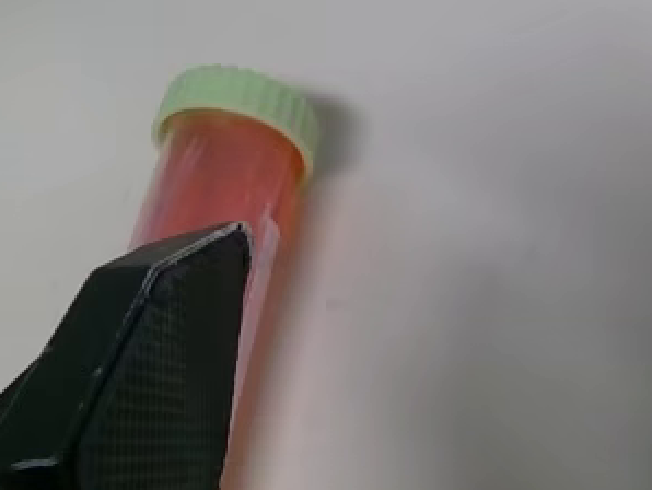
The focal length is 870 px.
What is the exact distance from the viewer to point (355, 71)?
0.213 m

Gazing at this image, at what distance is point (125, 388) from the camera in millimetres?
71

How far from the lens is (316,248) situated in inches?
7.48

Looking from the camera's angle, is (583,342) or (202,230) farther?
(583,342)

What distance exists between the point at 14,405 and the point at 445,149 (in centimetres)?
14.2

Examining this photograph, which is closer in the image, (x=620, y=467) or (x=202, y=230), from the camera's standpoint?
(x=202, y=230)

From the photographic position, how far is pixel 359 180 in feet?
0.645

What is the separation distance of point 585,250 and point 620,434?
0.041 m

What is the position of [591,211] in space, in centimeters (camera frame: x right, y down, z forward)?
(5.7, -0.7, 18.1)

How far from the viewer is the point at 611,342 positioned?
0.164m

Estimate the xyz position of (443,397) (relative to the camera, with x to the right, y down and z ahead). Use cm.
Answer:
(2.3, 2.9, 16.7)

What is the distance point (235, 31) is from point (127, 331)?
0.166m

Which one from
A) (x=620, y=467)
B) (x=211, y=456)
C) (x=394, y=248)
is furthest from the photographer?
(x=394, y=248)

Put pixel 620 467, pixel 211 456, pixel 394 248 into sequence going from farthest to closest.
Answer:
pixel 394 248 > pixel 620 467 > pixel 211 456

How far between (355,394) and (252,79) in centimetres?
6.7

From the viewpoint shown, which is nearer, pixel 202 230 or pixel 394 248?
pixel 202 230

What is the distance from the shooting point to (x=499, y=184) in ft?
0.620

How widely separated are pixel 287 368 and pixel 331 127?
6.0 centimetres

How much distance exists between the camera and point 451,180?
0.631 feet

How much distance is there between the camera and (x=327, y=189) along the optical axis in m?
0.197

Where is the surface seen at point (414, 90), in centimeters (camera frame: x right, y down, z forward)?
(2.1, -3.7, 20.6)

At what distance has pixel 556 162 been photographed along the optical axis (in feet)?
0.619
